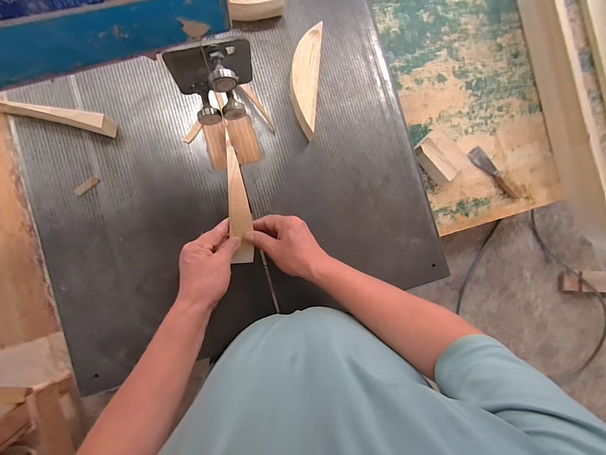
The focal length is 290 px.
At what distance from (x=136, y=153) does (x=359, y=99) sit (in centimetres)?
41.3

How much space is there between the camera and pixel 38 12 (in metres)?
0.12

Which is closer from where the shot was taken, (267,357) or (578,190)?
(267,357)

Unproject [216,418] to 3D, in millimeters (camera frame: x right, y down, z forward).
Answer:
(-73, 161, 247)

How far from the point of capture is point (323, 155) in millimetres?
542

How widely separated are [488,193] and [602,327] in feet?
6.45

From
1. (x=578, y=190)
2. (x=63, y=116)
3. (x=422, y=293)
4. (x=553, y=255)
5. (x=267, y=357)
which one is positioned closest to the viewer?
(x=267, y=357)

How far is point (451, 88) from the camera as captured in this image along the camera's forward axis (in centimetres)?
72.8

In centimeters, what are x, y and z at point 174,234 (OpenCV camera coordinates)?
(-21.5, 1.2, 49.1)

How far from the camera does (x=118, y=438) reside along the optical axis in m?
0.31

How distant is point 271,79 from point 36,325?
22.06 inches

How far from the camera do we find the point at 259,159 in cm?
52.5

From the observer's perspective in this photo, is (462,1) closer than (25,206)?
No

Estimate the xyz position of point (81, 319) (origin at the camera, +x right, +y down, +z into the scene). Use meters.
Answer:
(-0.347, 0.144, 0.461)

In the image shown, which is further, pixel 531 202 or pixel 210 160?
pixel 531 202

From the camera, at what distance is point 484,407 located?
244 millimetres

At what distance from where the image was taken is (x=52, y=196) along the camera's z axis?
0.47m

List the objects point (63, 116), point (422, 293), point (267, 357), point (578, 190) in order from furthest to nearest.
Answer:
point (422, 293) > point (578, 190) > point (63, 116) > point (267, 357)

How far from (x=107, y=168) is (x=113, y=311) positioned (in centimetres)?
23.4

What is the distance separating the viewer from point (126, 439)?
310 mm

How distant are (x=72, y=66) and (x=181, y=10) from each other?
67 mm

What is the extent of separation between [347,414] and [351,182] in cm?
40.1

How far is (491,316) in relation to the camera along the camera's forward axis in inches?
64.78
